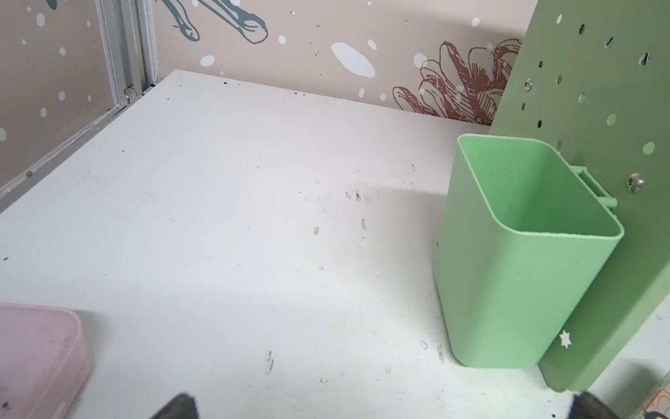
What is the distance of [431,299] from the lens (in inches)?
10.03

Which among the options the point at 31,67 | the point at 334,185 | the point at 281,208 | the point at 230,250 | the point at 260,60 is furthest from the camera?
the point at 260,60

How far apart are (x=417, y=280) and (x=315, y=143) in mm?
197

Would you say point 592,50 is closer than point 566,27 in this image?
Yes

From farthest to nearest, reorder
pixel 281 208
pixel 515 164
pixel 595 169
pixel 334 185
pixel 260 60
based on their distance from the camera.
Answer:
pixel 260 60 > pixel 334 185 > pixel 281 208 > pixel 515 164 > pixel 595 169

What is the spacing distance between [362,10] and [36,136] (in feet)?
1.210

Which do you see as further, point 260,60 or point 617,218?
point 260,60

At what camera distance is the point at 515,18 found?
18.32 inches

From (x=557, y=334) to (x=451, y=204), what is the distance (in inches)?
3.47

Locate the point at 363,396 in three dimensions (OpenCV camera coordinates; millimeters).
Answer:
(16, 91, 201)

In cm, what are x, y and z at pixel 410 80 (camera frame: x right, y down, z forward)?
(10.8, -16.8, 51.4)

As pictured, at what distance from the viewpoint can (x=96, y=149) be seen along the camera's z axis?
0.347 meters

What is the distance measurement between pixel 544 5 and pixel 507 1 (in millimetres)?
239

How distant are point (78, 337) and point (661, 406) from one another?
11.29 inches

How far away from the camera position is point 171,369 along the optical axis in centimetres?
20.4

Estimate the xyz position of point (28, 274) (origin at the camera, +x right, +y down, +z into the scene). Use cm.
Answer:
(-17.2, 3.4, 24.0)

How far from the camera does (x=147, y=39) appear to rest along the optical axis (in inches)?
19.48

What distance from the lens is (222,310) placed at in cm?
23.4

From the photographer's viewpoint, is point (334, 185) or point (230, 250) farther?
point (334, 185)

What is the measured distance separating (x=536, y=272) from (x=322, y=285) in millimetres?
136

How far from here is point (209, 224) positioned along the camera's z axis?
0.290m

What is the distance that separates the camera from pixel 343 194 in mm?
339

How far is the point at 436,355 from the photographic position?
0.222 m
